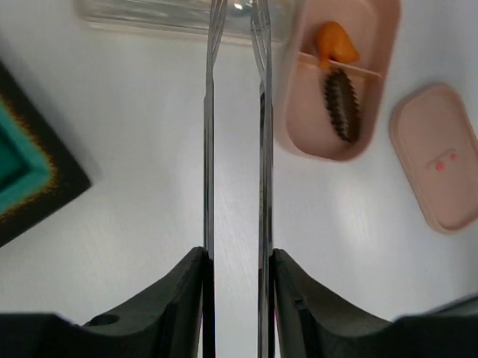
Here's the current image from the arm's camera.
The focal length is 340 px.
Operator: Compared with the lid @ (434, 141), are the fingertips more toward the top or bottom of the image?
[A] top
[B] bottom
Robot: B
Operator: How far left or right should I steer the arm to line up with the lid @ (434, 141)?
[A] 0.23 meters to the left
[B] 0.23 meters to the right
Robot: B
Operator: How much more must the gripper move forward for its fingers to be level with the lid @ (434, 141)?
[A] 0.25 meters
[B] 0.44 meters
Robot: A
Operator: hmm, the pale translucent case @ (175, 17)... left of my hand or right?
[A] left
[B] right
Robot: A
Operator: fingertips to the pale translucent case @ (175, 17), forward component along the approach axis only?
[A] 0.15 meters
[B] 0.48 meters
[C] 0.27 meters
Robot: C
